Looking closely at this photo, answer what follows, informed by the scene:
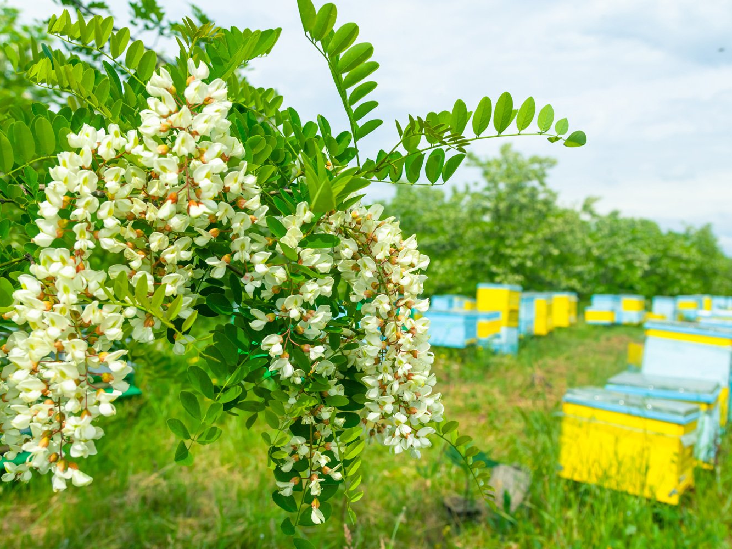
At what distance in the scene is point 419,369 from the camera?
3.56 feet

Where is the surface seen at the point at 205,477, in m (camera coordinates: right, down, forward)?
(-1.08, 1.36, 3.55)

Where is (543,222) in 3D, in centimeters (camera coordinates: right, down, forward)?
(456, -134, 1373)

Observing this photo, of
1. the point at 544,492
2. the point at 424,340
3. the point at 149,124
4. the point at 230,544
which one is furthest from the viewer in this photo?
the point at 544,492

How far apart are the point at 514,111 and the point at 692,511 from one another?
10.00ft

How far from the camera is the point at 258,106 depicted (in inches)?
47.6

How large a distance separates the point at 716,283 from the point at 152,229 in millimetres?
26190

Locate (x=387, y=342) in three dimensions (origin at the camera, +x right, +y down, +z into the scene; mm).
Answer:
(44, 138, 1080)

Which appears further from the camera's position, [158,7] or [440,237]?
[440,237]

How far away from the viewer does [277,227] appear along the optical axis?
0.91 m

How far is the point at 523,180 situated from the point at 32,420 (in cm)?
1373

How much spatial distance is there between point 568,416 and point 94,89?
316cm

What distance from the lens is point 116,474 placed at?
347 cm

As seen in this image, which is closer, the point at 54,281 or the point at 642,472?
the point at 54,281

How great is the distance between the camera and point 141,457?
374 centimetres

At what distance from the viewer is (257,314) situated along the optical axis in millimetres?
958

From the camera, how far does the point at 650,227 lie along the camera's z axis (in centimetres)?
3087

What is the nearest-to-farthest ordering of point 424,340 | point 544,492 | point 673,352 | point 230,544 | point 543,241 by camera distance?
point 424,340, point 230,544, point 544,492, point 673,352, point 543,241

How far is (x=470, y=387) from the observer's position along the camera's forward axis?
6.41m

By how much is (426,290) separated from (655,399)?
784 centimetres

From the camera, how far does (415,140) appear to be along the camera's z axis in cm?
112

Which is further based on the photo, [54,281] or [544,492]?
[544,492]

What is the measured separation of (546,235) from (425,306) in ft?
42.6
